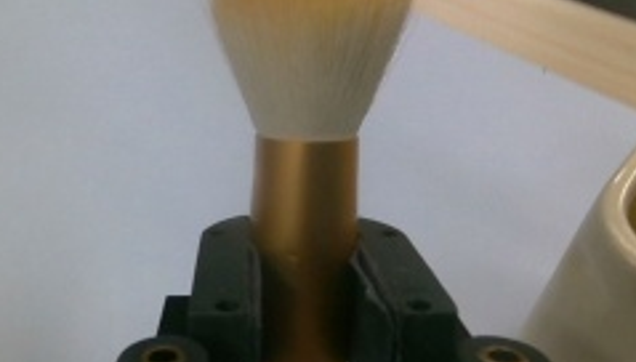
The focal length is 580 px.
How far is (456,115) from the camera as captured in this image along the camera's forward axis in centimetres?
30.6

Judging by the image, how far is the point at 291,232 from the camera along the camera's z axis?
3.06 inches

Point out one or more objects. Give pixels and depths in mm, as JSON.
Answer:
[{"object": "makeup brush", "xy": [312, 33], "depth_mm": 71}]

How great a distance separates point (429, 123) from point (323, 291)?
0.23m

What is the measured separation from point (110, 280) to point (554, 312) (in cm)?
17.6

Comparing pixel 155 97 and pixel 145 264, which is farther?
pixel 155 97

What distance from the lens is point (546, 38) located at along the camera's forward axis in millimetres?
382

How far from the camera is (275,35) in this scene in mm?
72

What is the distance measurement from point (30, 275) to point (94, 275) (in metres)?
0.03

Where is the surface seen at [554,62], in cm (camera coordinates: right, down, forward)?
(13.7, -6.8, 36.4)

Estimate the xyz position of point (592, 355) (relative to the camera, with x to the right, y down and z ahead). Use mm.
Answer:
(62, 40, 138)

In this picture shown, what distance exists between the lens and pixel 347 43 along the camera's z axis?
72 mm

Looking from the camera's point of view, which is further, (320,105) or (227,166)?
(227,166)

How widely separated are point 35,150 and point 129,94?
6.2 cm

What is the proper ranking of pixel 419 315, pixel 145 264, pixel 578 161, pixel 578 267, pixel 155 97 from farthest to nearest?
pixel 155 97 > pixel 578 161 > pixel 145 264 > pixel 578 267 > pixel 419 315

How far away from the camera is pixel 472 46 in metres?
0.35

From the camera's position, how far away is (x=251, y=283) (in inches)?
2.86

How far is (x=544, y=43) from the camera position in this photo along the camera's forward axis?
0.38 metres
